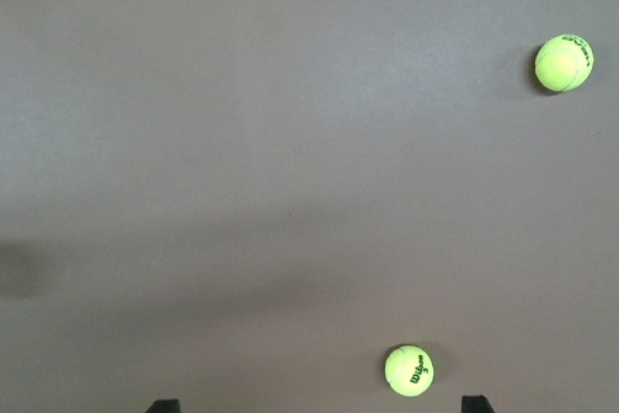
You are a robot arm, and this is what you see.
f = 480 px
- Before I do anything, I need to know how wide the ball is.
(A) 7 cm
(B) 3 cm
- (A) 7 cm
